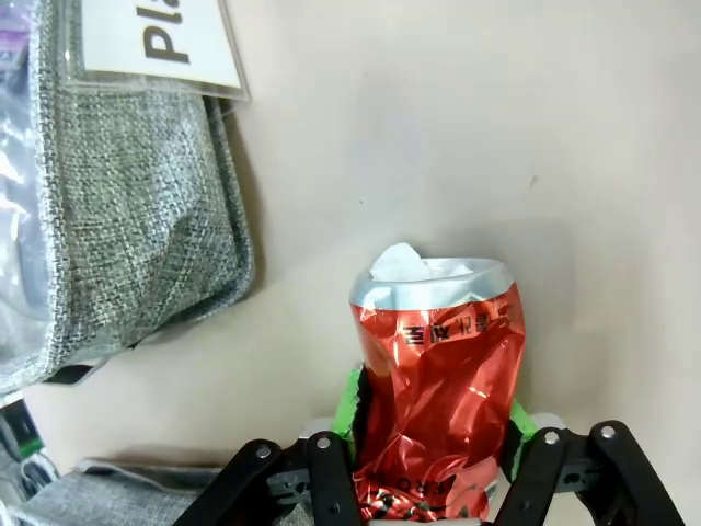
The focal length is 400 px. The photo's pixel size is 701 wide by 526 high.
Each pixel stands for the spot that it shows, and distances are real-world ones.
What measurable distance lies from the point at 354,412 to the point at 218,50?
146 millimetres

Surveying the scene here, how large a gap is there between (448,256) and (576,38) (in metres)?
0.10

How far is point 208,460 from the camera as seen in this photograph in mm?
192

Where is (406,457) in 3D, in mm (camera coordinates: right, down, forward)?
(17, 50, 102)

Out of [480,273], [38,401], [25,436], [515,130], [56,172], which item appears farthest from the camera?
[25,436]

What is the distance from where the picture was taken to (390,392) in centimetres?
10.7

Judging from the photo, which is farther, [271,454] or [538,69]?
[538,69]

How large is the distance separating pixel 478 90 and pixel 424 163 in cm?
3.4

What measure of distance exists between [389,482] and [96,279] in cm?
9.6

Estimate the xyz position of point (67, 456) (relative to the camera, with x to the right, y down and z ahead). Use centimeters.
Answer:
(-22.2, 14.5, 24.2)

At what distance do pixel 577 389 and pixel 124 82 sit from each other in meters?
0.19

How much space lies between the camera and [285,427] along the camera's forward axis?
17.3 cm

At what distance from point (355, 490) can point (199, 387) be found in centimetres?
12.8

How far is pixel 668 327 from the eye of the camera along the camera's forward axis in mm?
120

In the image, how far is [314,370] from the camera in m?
0.16

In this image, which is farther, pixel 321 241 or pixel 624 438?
pixel 321 241

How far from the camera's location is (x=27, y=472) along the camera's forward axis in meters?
0.48

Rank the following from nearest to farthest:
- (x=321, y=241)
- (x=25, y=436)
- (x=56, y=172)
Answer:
(x=56, y=172) < (x=321, y=241) < (x=25, y=436)

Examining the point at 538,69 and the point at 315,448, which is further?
the point at 538,69

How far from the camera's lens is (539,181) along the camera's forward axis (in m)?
0.13

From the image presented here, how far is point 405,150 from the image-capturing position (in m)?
0.14

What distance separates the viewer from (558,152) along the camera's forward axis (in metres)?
0.12

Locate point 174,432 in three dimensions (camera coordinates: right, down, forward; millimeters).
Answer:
(-93, 86, 194)
